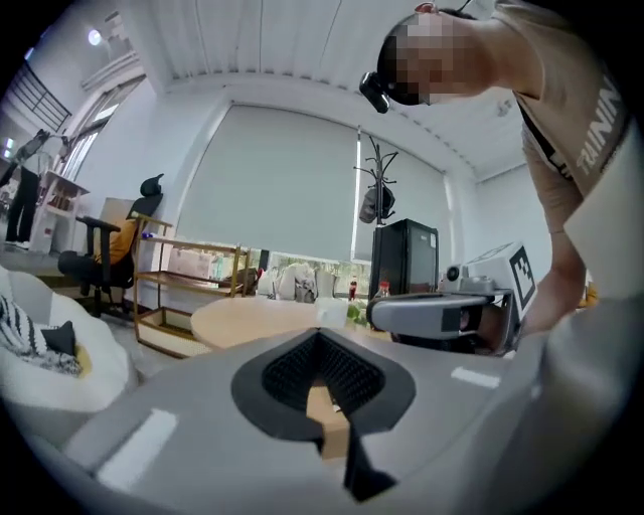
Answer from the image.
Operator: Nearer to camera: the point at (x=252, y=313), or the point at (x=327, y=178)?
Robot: the point at (x=252, y=313)
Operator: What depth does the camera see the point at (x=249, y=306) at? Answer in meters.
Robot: 0.6m
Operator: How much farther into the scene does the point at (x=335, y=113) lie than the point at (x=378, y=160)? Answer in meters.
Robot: 0.5m
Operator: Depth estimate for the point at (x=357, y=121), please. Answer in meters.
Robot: 1.7m
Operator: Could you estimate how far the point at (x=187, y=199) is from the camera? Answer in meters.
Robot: 1.2m
